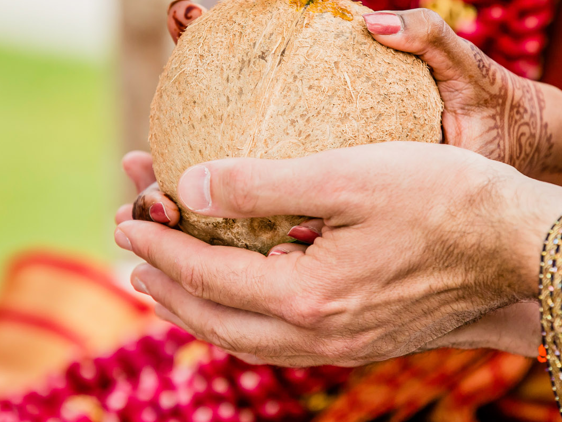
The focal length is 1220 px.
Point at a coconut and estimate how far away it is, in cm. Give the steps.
Position in the image: (281, 98)
Endpoints: (149, 138), (419, 59)
Size in pixels = √((419 − 149)² + (138 − 59)²) = 281 px
Real size ≈ 10.7 cm
Depth = focal length × real size / size in pixels = 1220 × 10.7 / 281 = 46.5 cm
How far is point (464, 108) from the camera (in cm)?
49.1
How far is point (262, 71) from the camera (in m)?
0.46
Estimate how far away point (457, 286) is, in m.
0.46
